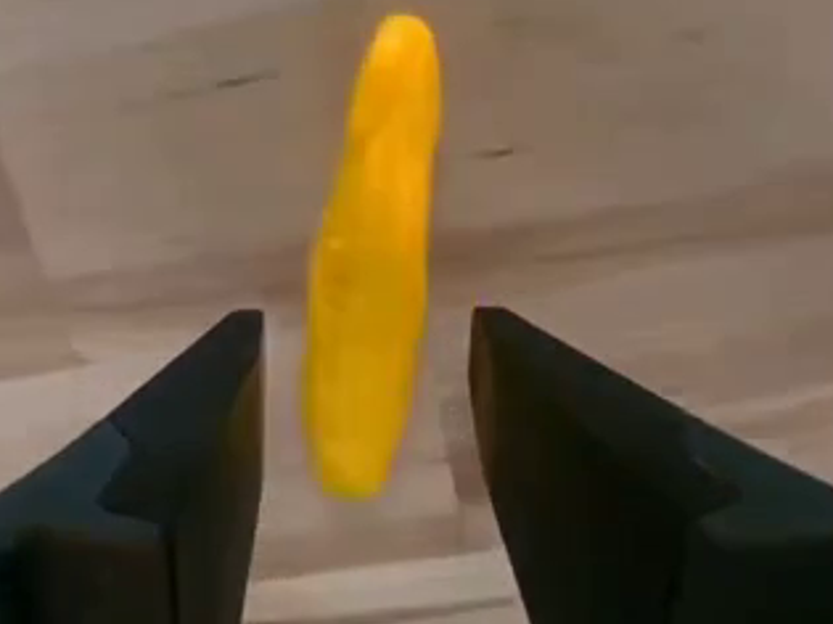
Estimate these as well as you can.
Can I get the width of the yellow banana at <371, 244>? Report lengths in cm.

roughly 1.4 centimeters

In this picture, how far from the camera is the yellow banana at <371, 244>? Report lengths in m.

Somewhere near 0.105 meters.

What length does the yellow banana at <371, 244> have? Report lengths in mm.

around 64 millimeters

